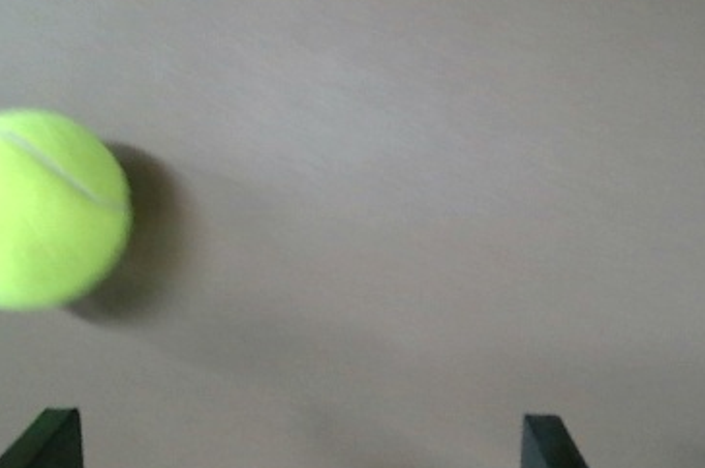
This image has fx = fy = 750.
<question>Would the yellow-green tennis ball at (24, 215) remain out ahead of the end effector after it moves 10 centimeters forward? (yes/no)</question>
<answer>no</answer>
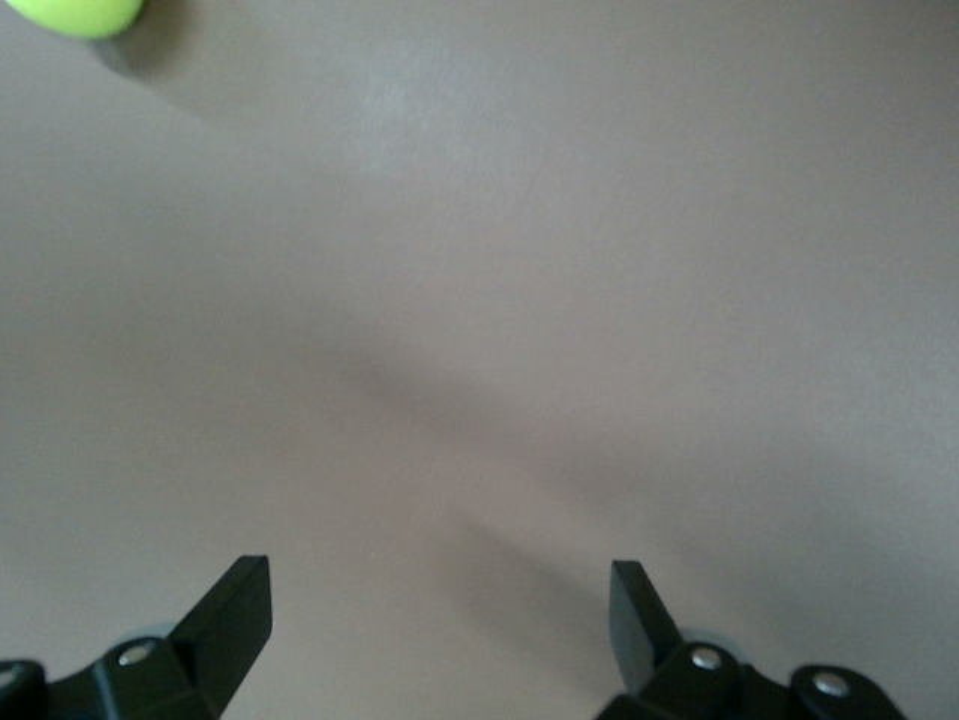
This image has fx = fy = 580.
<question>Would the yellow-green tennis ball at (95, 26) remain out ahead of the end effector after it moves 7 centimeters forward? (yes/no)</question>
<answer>yes</answer>
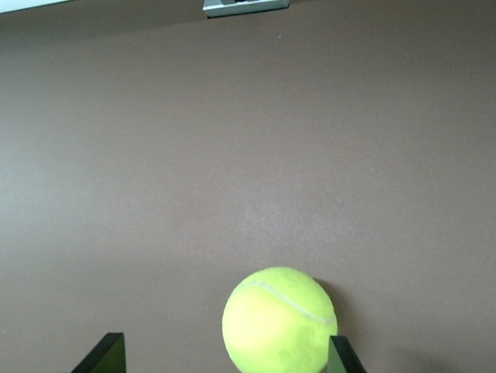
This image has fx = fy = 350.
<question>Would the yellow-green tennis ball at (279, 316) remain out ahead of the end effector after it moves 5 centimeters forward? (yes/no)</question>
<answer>no</answer>
